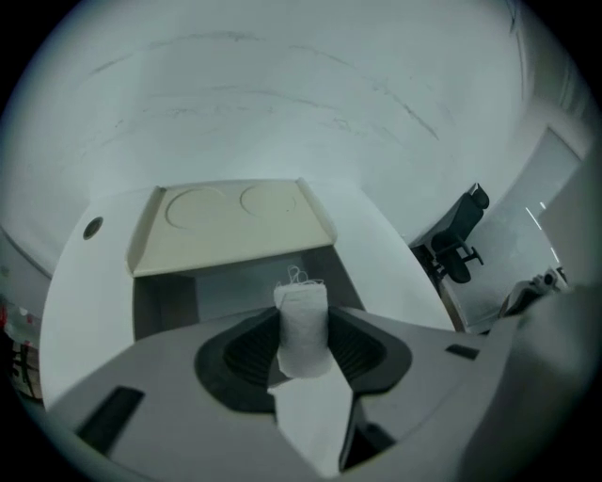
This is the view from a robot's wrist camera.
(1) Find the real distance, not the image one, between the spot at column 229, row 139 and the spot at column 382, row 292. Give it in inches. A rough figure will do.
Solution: 16 inches.
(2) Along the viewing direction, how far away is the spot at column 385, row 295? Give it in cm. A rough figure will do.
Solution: 22 centimetres.
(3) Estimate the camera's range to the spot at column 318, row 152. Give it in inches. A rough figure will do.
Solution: 12 inches.
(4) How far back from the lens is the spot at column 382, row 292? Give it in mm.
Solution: 226 millimetres.
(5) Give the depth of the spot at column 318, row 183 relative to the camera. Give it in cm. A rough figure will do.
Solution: 38 centimetres.
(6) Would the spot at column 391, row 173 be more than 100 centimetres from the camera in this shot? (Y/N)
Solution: N.
